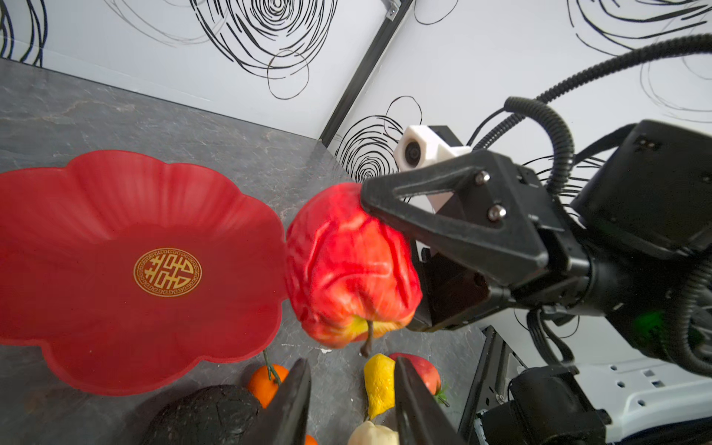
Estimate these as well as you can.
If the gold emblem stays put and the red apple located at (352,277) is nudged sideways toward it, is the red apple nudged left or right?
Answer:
left
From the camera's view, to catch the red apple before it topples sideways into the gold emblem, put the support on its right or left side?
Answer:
left
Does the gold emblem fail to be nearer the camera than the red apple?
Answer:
yes
